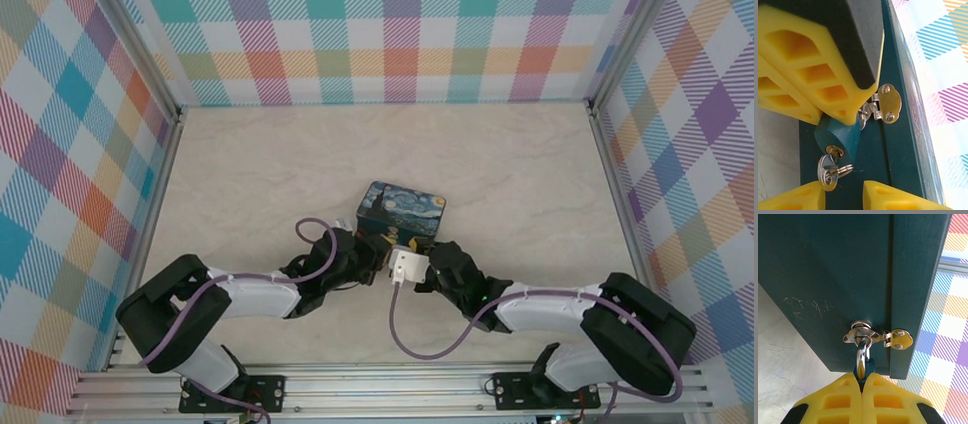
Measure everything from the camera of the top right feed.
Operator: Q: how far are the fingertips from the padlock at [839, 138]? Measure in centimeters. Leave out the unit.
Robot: 2.7
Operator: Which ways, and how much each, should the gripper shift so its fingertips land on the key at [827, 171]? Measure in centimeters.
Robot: 0.7 to the left, 1.2 up, 0.0 back
